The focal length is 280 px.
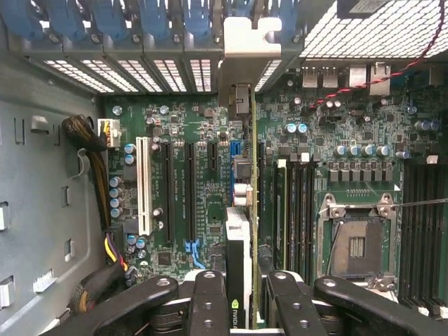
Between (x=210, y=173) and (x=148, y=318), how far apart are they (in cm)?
17.0

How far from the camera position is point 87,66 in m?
0.163

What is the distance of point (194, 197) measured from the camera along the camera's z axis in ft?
0.828

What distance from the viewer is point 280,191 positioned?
238mm

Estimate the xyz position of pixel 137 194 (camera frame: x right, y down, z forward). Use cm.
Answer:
(-7.5, 2.3, 24.2)

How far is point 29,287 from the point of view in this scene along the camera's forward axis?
153mm

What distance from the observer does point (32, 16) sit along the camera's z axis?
12.8 centimetres

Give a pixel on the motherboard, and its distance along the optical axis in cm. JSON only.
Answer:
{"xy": [195, 140], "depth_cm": 25.3}

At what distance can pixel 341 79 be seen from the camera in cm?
24.3

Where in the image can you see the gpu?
(240, 224)

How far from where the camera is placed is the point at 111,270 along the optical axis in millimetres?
198

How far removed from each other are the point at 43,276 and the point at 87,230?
60mm

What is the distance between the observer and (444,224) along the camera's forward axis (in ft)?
0.871

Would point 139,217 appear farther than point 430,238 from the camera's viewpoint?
No

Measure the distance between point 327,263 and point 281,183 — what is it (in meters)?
0.096

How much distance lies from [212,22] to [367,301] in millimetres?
137

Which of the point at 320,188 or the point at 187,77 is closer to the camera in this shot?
the point at 187,77

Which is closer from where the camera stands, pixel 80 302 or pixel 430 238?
pixel 80 302

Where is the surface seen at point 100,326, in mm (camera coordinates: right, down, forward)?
(-34, 43, 75)
